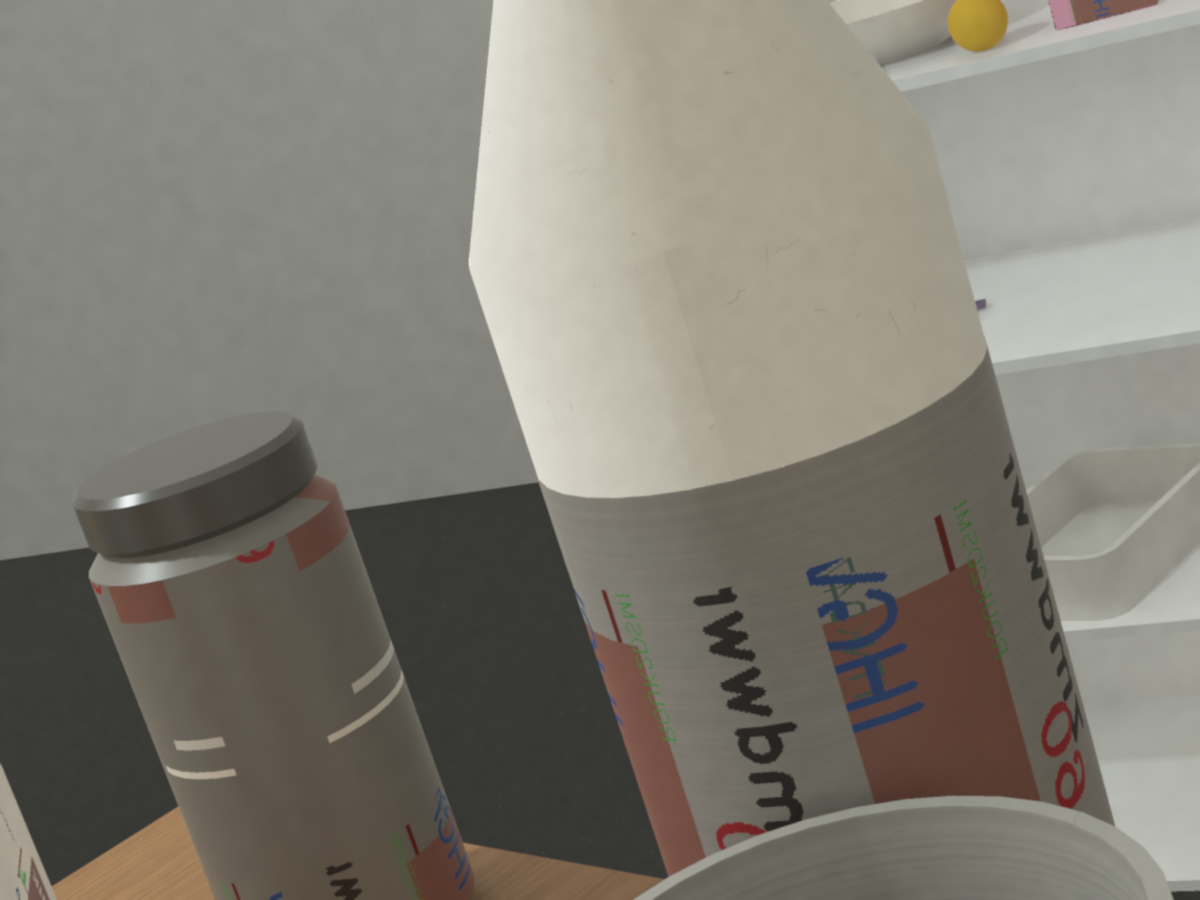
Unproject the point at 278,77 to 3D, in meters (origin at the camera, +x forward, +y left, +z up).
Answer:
(3.101, 0.447, 0.518)

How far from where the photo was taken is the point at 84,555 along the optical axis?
356.2cm

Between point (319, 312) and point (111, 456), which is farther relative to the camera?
point (111, 456)

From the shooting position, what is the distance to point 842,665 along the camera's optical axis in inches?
13.25

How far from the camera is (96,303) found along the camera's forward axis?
3.401m

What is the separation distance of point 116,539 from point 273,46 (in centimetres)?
265.6

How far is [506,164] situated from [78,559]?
10.898ft

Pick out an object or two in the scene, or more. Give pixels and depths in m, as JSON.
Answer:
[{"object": "jar", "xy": [267, 669], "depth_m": 0.518}]

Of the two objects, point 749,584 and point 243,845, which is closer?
point 749,584

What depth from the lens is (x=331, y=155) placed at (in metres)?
3.112

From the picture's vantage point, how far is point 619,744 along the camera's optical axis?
219.6 cm

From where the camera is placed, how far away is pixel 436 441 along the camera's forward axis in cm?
322.0

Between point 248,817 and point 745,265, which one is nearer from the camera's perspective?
point 745,265

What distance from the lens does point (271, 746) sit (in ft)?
1.714

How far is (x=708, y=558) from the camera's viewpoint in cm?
33.4

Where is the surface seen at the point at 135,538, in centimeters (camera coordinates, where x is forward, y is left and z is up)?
(51.3, 10.7, -2.0)

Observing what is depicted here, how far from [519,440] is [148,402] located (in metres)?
0.645

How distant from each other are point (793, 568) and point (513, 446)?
9.305 ft
